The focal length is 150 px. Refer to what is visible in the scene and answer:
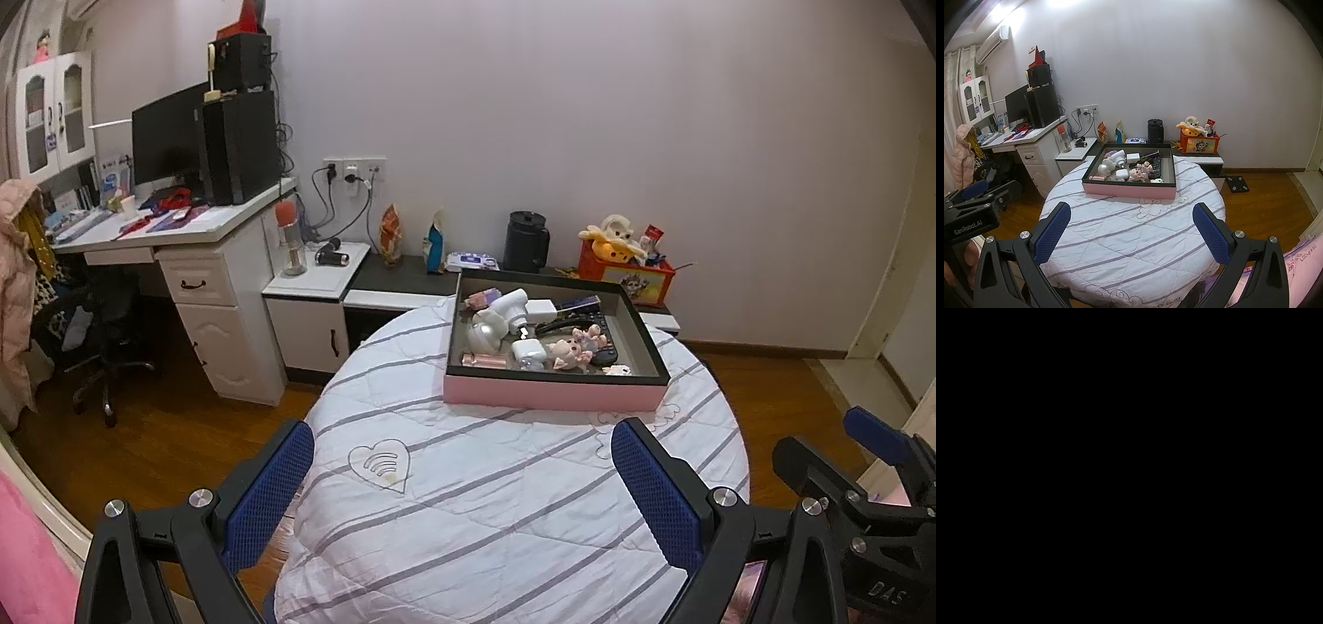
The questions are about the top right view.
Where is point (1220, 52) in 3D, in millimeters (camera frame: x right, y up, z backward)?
(795, 970, -825)

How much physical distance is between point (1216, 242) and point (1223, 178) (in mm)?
1274

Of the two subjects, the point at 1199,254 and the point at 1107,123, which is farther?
the point at 1107,123

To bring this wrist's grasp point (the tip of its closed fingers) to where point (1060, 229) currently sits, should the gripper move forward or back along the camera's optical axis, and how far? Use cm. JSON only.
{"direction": "back", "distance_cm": 4.0}

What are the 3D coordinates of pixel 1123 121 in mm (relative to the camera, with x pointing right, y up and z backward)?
(-73, 397, -1359)

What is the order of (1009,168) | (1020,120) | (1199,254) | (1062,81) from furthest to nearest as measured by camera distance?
(1020,120)
(1009,168)
(1062,81)
(1199,254)

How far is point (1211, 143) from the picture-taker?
3.572 feet

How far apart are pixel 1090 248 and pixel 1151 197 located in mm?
222

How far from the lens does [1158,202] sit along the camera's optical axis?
40.5cm

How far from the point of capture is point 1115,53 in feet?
3.296

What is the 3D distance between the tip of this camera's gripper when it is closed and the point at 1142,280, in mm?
224

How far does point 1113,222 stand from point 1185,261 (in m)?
0.207

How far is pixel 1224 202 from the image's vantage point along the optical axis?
45.83 inches

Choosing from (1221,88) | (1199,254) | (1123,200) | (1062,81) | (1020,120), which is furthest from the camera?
(1020,120)

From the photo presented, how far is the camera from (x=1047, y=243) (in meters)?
0.070

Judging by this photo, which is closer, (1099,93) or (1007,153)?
(1099,93)

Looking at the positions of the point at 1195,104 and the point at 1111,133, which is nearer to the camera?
the point at 1195,104

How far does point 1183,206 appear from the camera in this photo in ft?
1.238

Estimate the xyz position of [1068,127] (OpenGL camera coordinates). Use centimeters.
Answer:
(-66.2, 36.9, -143.7)

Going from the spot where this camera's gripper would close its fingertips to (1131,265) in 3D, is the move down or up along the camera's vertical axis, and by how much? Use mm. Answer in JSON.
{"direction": "down", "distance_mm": 184}

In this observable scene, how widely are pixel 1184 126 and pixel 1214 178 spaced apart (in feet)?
1.631

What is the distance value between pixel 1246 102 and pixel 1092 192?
1547mm

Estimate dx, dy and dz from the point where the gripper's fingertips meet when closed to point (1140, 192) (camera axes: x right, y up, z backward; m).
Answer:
(0.025, -0.050, -0.284)

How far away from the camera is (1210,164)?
1059 millimetres

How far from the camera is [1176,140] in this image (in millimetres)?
1383

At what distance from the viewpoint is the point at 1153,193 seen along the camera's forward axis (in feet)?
1.333

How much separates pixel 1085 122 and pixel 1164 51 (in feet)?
3.360
